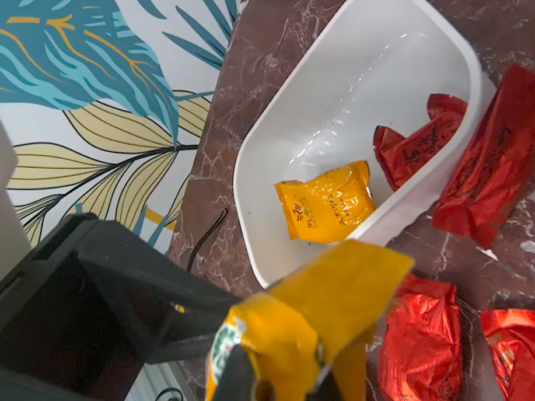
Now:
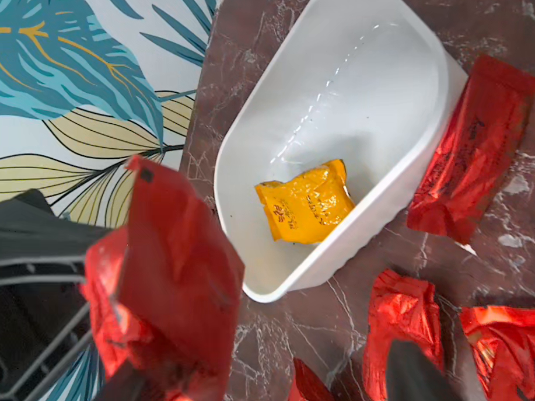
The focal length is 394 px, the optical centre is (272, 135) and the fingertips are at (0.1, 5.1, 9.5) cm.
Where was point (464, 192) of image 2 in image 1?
[488, 197]
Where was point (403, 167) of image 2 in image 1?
[430, 169]
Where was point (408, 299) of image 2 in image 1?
[428, 299]
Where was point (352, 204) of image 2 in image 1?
[374, 204]
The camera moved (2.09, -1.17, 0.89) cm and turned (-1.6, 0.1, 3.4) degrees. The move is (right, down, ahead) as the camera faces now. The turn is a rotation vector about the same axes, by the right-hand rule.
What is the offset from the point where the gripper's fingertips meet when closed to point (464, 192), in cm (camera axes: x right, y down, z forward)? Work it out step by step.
In image 1: (488, 197)
Lens distortion: small
With the camera's turn undone = (488, 197) rotated by (1.6, -0.1, -3.4) degrees = (489, 173)
Shift in x = 489 - 464 = 25 px
Pixels from centre = 489 - 272 = 217 px
Depth = (focal length * move right - pixels from centre * move ahead) / shift = (394 * 2.09 - 217 * 0.89) / 25 = (823.46 - 193.13) / 25 = 630.33 / 25 = 25.2 cm
Right of the camera: about 12.3 cm
Down from the camera: about 3.4 cm
Offset = (right, down, depth) - fingertips = (12.3, 3.4, 25.2) - (0.1, 5.1, 9.5) = (12.2, -1.7, 15.7) cm
Between the fingers? no
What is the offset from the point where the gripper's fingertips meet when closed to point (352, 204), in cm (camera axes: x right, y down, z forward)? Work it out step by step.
In image 1: (374, 204)
Lens distortion: small
With the camera's turn undone = (374, 204) rotated by (1.6, -0.1, -3.4) degrees = (376, 187)
Shift in x = 376 - 352 = 24 px
Pixels from centre = 376 - 272 = 104 px
Depth = (focal length * move right - pixels from centre * move ahead) / shift = (394 * 2.09 - 104 * 0.89) / 24 = (823.46 - 92.56) / 24 = 730.9 / 24 = 30.5 cm
Right of the camera: about 6.2 cm
Down from the camera: about 4.9 cm
Offset = (right, down, depth) - fingertips = (6.2, 4.9, 30.5) - (0.1, 5.1, 9.5) = (6.1, -0.2, 21.0) cm
Between the fingers? no
